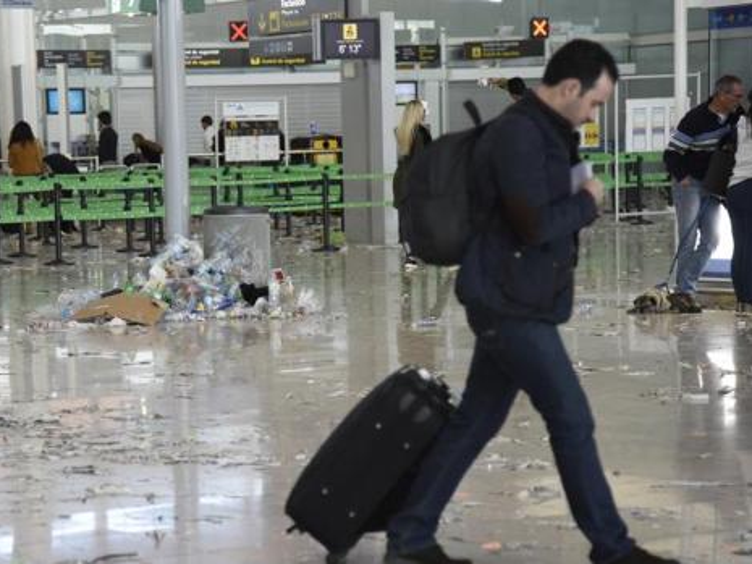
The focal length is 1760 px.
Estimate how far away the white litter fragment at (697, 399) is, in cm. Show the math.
Opposite edges: (681, 398), (710, 398)
True span ≈ 16.2 cm
Span in pixels = 710 − 681 = 29 px
Distance = focal length × true span ÷ span in pixels = 1760 × 16.2 ÷ 29 = 983.2 cm
